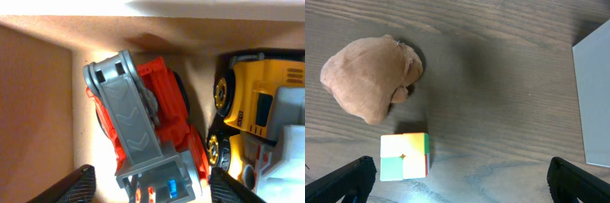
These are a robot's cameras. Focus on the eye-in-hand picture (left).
> In the gripper's own frame, what is the left/right and up/down move toward the red fire truck at (141,129)? I need it in centimetres. Format: JSON Count right and down as positive.
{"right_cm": -0.5, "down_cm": -2.2}
> How far should the end effector advance along its axis to be level with the yellow truck at (263,92)? I need it in centimetres. Format: JSON
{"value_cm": 2.9}
> Is the yellow truck at (263,92) located at the right of the gripper, in this picture? Format: JSON
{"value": true}
